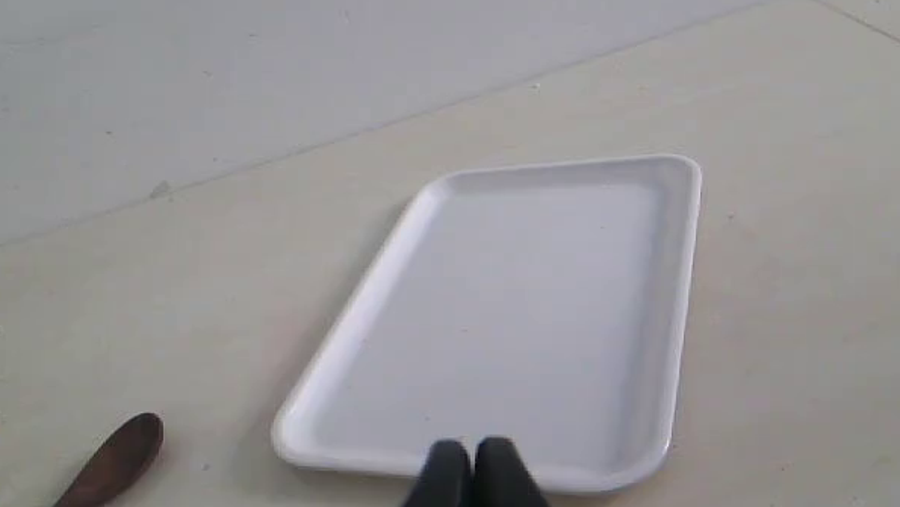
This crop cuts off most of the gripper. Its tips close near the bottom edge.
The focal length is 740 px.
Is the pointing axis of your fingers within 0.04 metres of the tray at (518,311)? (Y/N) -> N
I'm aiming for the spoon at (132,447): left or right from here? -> left
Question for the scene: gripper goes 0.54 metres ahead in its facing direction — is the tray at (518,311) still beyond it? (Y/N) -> N
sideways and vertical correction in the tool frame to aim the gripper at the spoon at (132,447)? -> 0.176 metres left, 0.140 metres down
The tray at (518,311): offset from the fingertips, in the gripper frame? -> 0.027 metres right, 0.082 metres down, 0.282 metres forward
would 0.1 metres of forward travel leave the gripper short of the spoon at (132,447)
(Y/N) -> Y
